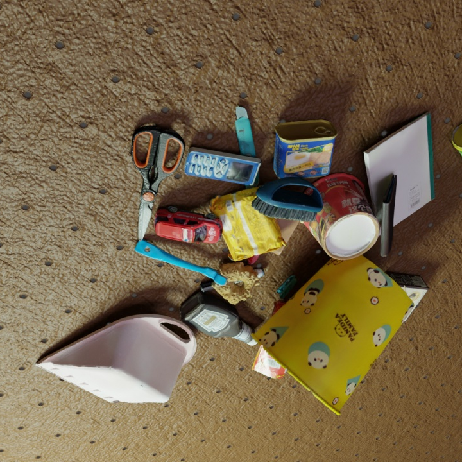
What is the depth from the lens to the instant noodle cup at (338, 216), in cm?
108.4
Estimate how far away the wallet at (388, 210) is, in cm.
106.9
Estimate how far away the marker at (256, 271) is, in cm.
116.7
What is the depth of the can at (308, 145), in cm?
99.7
